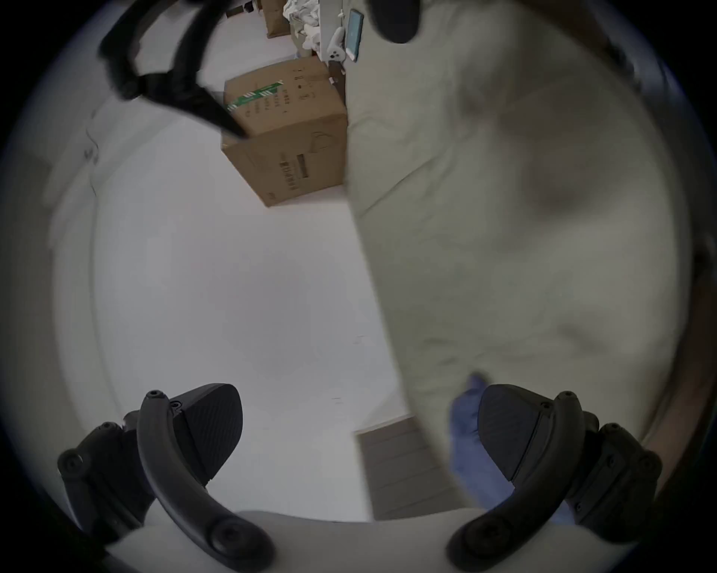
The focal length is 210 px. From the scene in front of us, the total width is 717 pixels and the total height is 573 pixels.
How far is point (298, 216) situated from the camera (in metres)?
1.19

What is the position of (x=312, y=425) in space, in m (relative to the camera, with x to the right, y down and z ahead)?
(-0.295, 0.873, 1.141)

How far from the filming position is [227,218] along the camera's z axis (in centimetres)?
113.1

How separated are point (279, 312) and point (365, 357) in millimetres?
562

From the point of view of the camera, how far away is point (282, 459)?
109.4 centimetres

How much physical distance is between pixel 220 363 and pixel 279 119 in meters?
1.32

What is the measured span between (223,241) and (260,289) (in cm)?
39.9

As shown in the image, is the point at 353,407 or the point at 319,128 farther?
the point at 353,407

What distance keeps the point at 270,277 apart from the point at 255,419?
3.045 feet

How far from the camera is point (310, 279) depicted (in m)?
1.19

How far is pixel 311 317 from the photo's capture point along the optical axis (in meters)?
1.18

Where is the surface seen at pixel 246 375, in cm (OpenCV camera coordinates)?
(-68.3, 53.3, 110.7)

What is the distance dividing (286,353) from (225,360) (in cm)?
41.3

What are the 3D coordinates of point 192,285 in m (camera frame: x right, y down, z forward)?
(-1.051, -0.012, 1.081)

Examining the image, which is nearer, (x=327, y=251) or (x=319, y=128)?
(x=319, y=128)

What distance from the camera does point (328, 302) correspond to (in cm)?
119.4

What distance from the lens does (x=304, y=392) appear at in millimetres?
1149

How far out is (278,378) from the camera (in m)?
1.13

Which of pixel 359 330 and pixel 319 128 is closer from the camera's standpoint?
pixel 319 128

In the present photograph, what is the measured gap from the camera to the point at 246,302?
1.13 m

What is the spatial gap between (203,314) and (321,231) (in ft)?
2.96
